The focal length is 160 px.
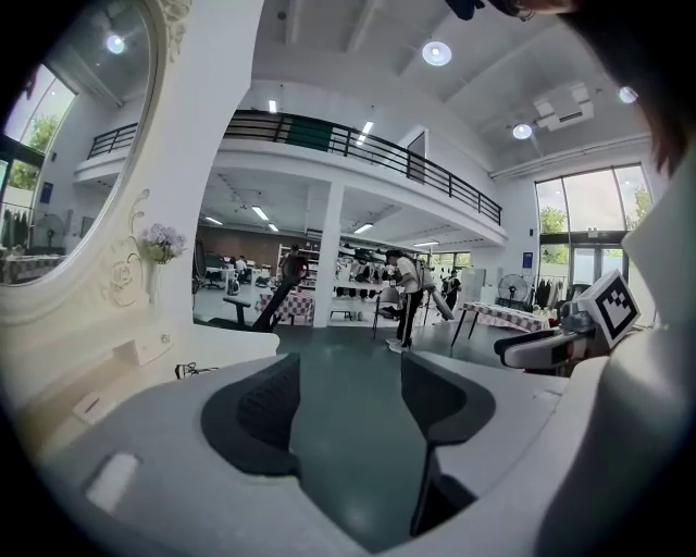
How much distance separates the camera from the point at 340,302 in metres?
3.098

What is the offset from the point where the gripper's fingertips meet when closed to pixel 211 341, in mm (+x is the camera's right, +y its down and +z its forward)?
(-427, 149, 274)

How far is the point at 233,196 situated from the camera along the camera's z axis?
330.4 cm

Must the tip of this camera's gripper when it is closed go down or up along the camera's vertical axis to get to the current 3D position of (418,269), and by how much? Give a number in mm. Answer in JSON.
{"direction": "up", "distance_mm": 118}

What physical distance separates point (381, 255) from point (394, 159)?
6.837ft

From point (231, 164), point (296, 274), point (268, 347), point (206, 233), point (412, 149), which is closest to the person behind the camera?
point (268, 347)

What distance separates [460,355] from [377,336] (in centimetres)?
128.9

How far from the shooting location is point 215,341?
39.0 centimetres

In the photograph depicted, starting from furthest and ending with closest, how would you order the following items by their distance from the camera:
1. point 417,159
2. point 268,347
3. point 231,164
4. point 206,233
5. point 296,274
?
point 206,233
point 417,159
point 231,164
point 296,274
point 268,347

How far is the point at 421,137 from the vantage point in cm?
340.5

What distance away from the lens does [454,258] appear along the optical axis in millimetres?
5127

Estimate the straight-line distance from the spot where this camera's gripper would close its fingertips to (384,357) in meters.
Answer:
2.044

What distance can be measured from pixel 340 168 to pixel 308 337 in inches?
105.58

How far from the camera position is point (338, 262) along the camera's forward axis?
270.1 centimetres

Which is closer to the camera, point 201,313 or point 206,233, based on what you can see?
point 201,313

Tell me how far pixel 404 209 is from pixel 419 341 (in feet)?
8.564

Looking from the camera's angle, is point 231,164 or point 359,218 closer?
point 231,164

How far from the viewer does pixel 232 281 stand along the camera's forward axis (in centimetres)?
435.1

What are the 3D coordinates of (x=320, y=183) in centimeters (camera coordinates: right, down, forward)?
(-51.0, -153.1, 252.6)

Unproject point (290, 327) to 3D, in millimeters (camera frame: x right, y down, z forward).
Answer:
(-936, 851, 2413)

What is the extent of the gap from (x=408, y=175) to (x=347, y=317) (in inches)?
130.34

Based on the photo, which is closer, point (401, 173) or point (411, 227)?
point (401, 173)

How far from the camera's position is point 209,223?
4.263 m

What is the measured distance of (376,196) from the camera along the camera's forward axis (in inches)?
107.03

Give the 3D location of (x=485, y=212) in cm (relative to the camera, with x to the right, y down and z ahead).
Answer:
(389.8, -177.3, 376.6)

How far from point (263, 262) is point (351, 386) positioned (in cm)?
481.0

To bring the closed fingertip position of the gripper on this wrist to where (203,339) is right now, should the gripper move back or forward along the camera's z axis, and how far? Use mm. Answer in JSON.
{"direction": "forward", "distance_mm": 263}
